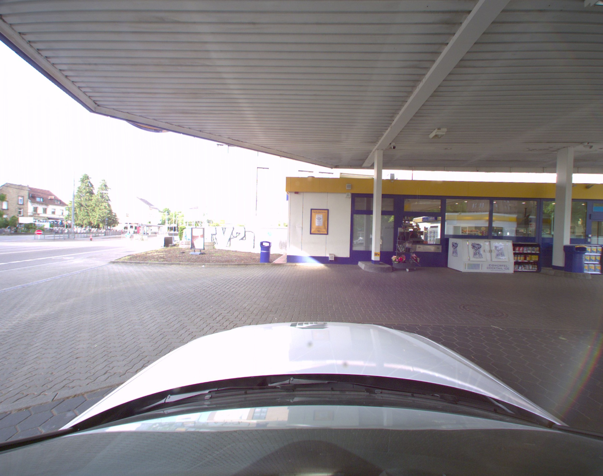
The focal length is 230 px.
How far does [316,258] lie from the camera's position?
30.8 feet

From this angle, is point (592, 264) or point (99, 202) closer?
point (592, 264)

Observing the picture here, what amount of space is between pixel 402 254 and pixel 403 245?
33 cm

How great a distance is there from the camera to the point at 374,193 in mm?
8557

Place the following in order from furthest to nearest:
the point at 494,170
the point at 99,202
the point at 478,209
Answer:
the point at 99,202
the point at 478,209
the point at 494,170

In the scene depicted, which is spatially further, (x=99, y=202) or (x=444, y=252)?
(x=99, y=202)

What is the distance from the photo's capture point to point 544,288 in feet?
20.6

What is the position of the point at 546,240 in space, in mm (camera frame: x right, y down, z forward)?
(9696, 152, 9082)

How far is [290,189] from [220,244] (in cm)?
1132

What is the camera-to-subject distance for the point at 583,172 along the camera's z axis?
412 inches

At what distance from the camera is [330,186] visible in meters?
9.24

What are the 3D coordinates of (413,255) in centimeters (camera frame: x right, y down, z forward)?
(398, 67, 835)

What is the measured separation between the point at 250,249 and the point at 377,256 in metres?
10.0

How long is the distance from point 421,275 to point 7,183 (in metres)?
95.0

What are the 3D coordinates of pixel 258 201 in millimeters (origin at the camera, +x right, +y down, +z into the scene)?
(-8437, -6156, 39932)

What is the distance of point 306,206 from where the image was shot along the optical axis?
9.37 metres

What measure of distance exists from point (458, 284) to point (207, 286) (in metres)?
7.07

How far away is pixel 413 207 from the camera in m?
13.0

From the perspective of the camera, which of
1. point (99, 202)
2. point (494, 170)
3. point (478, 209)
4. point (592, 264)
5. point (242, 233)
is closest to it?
point (592, 264)

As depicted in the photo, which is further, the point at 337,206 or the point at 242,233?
the point at 242,233

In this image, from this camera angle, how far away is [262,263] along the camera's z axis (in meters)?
9.46

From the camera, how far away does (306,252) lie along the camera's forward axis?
9.41 m

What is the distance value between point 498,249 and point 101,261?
60.8 feet
